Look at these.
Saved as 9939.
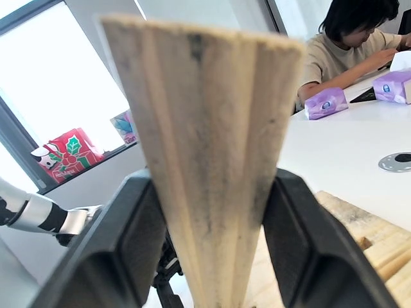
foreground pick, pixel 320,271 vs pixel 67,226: Pixel 320,271.
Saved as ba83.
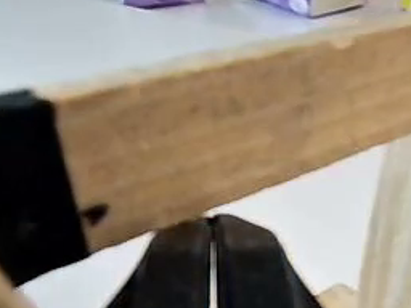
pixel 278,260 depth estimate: 0.080 metres.
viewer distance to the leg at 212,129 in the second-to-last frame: 0.059 metres.
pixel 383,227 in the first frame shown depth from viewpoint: 0.206 metres.
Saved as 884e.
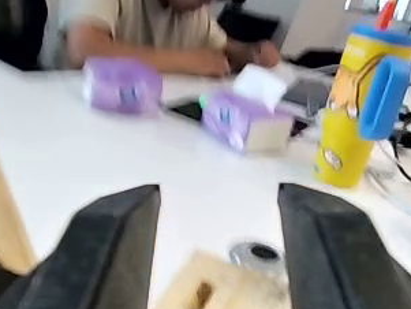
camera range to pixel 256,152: 0.634 metres.
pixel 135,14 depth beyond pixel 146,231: 0.985 metres.
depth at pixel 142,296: 0.078 metres.
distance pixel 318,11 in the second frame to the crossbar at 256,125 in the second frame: 0.586 metres.
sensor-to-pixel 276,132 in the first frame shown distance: 0.061 metres.
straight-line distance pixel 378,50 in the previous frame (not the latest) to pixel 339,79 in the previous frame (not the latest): 0.010 metres.
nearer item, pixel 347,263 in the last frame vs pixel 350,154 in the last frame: Pixel 347,263 in the last frame.
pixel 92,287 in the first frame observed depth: 0.053 metres.
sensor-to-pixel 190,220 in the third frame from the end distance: 0.076 metres.
